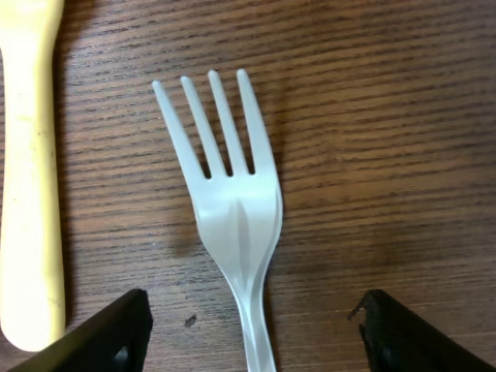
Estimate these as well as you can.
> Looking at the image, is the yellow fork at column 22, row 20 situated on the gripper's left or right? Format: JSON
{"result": "left"}
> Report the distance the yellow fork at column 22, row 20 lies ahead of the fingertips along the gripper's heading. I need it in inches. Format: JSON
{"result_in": 1}
